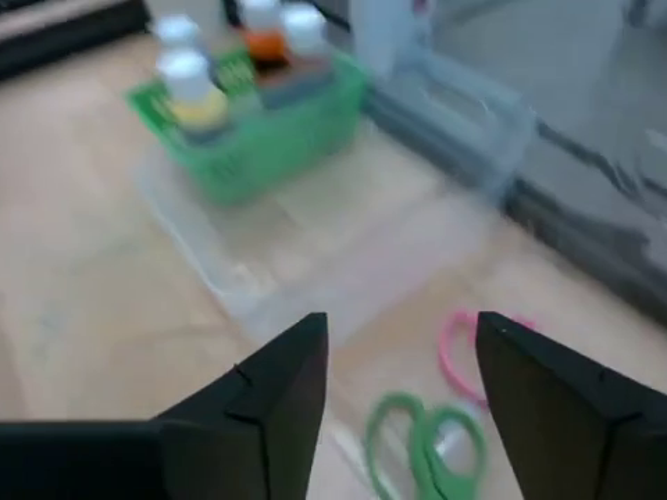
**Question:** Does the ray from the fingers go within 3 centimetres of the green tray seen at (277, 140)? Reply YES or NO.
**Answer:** NO.

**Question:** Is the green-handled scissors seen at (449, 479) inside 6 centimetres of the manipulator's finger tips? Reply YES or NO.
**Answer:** NO.

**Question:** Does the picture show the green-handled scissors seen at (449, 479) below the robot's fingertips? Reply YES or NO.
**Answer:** YES.

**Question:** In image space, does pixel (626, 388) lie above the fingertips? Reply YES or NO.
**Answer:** NO.

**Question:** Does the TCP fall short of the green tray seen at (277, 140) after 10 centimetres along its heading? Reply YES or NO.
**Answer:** YES.

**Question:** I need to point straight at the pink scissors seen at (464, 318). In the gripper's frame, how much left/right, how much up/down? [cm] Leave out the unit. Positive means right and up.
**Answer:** (4.9, -6.8)

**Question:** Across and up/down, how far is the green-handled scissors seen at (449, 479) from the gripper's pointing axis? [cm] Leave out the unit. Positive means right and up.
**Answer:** (2.9, -10.6)

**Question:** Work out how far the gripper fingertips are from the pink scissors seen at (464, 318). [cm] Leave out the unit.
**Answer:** 15.2

